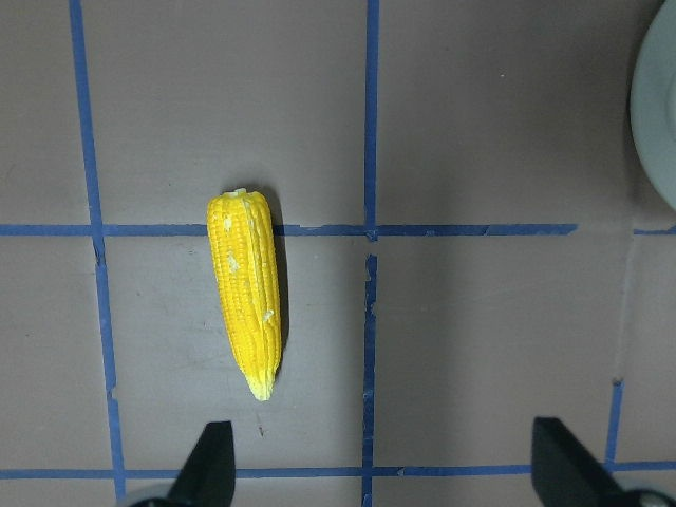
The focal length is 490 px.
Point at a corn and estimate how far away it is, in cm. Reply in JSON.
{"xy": [238, 216], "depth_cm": 37.7}
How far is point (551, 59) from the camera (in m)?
0.41
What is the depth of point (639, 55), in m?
0.40
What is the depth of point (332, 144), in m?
0.42
